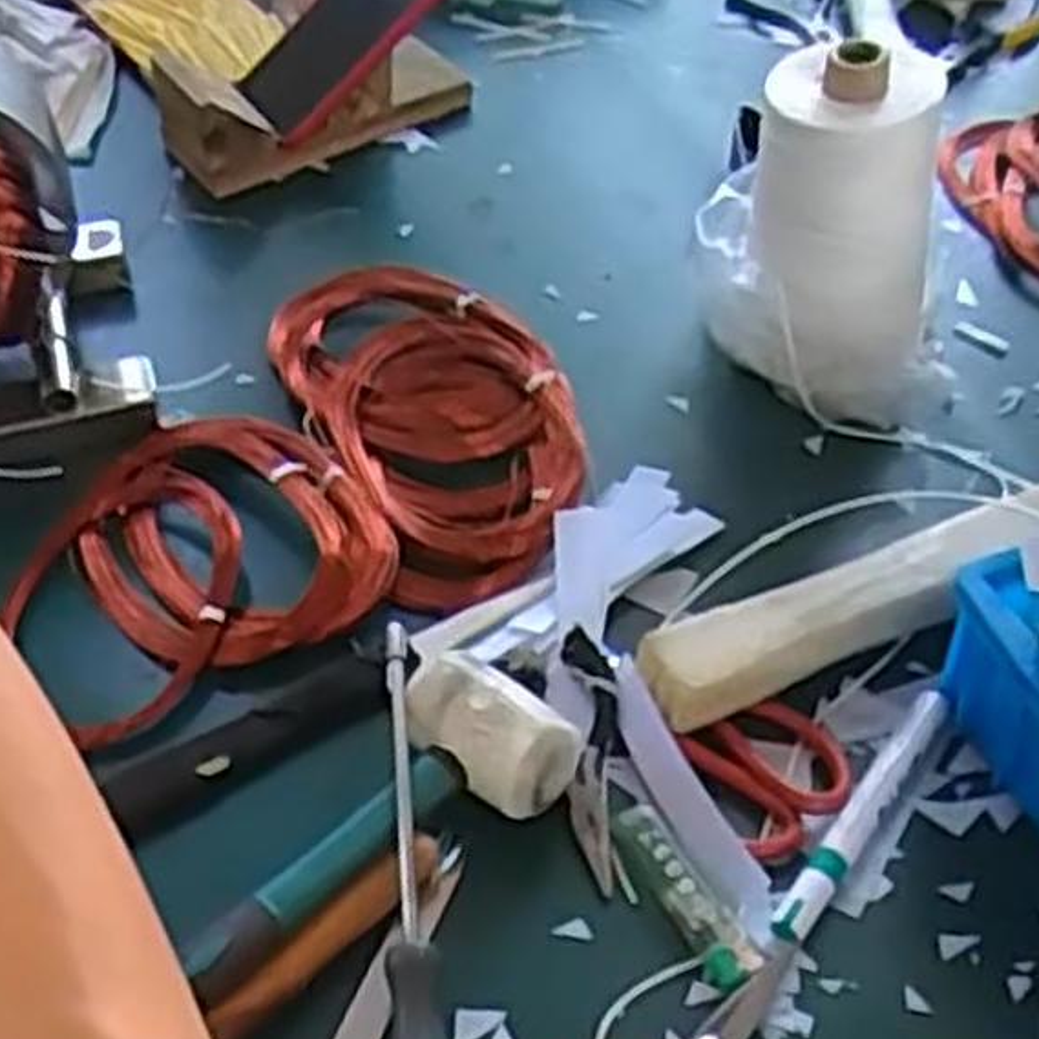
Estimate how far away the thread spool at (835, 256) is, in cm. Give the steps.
Edge pixels: (850, 39), (825, 423)
True size ~ 19.7 cm
Size in pixels = sqrt((850 - 825)**2 + (423 - 39)**2) = 385 px
Focal length ~ 1440 px
Distance = focal length * true size / size in pixels = 1440 * 19.7 / 385 = 73.7 cm
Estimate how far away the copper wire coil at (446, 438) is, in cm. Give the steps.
Edge pixels: (355, 269), (516, 586)
True size ~ 18.8 cm
Size in pixels = sqrt((516 - 355)**2 + (586 - 269)**2) = 356 px
Distance = focal length * true size / size in pixels = 1440 * 18.8 / 356 = 76.0 cm
